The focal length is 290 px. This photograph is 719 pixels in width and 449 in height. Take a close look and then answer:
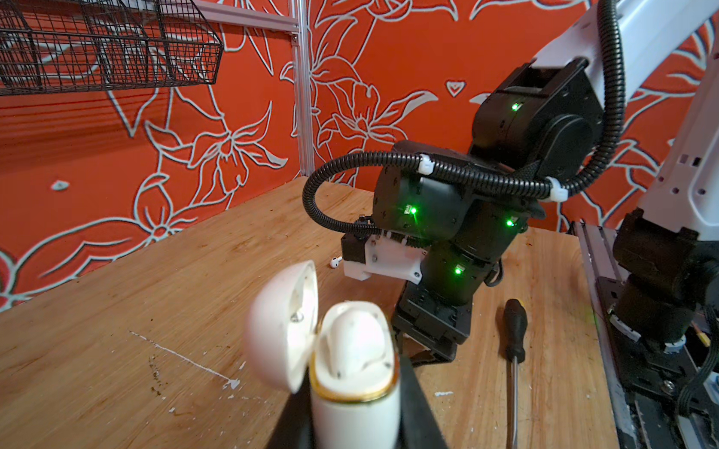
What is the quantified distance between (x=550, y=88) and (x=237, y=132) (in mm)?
676

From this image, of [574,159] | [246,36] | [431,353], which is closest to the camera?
[574,159]

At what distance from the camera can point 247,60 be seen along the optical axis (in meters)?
0.675

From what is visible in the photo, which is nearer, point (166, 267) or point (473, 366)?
point (473, 366)

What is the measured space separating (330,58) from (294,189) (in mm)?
354

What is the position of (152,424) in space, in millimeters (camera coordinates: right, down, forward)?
(-198, 178, 282)

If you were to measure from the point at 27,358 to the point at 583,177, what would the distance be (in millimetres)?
589

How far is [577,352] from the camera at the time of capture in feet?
1.166

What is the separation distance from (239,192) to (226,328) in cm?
44.3

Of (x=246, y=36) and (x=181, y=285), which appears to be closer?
(x=181, y=285)

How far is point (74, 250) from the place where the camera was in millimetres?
480

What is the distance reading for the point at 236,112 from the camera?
26.94 inches

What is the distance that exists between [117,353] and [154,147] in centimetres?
36.5

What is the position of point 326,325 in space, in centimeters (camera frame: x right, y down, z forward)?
(-0.9, 2.5, 8.0)

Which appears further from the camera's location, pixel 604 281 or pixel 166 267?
pixel 166 267

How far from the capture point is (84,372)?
0.325 meters

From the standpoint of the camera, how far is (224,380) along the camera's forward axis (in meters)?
0.320

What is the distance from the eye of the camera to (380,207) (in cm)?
23.5

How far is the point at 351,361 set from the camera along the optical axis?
0.227ft

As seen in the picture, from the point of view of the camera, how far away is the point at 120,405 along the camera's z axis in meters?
0.296

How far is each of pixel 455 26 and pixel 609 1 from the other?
0.487m

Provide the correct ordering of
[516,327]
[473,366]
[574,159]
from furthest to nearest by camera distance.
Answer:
[516,327], [473,366], [574,159]

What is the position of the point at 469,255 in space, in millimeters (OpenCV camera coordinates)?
(94, 24, 252)
